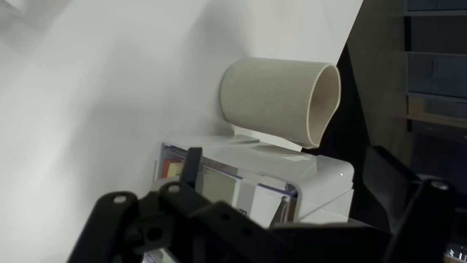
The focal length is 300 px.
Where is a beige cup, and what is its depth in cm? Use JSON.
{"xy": [279, 94], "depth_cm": 27.1}
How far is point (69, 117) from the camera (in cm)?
20.1
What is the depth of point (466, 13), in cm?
359.8
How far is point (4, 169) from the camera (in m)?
0.18
